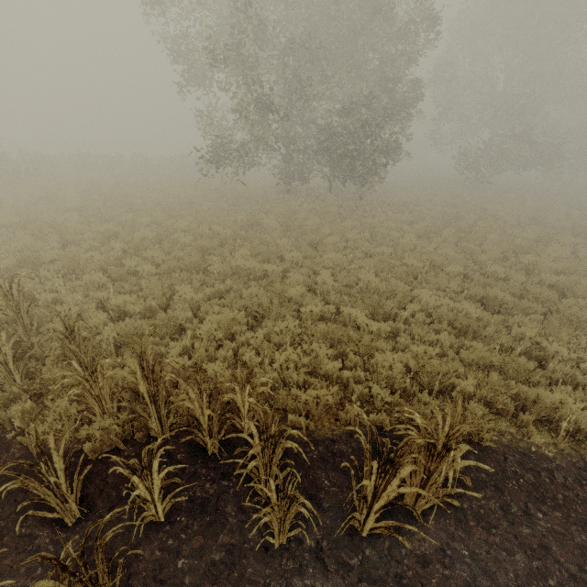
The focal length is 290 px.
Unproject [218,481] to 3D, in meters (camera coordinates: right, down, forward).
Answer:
(-1.01, 2.52, 3.95)

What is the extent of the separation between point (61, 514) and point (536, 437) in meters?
6.58

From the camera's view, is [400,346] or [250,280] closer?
[400,346]

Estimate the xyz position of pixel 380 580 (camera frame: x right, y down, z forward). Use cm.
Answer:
(93, 309, 316)

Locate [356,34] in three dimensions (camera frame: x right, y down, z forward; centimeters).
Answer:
(313, -1289, 1460)

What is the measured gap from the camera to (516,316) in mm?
7414

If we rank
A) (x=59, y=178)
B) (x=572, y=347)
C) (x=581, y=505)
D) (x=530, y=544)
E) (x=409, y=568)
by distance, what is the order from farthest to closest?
(x=59, y=178) > (x=572, y=347) > (x=581, y=505) > (x=530, y=544) > (x=409, y=568)

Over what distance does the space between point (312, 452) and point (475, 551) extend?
7.11ft

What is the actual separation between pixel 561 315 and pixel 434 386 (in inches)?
182

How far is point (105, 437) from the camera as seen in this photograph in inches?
159

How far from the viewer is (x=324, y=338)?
6.29 metres

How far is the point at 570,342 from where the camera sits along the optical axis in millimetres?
6832

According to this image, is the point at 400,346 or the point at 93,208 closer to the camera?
the point at 400,346

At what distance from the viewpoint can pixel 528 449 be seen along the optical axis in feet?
15.0

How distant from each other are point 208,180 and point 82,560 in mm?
26794

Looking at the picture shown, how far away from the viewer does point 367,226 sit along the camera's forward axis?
1350 cm

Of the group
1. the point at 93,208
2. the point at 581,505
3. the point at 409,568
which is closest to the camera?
the point at 409,568

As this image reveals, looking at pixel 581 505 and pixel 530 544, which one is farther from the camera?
pixel 581 505

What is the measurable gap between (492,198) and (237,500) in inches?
1109

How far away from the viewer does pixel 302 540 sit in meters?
3.43

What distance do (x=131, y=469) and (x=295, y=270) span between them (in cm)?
684

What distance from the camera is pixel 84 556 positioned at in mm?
2279
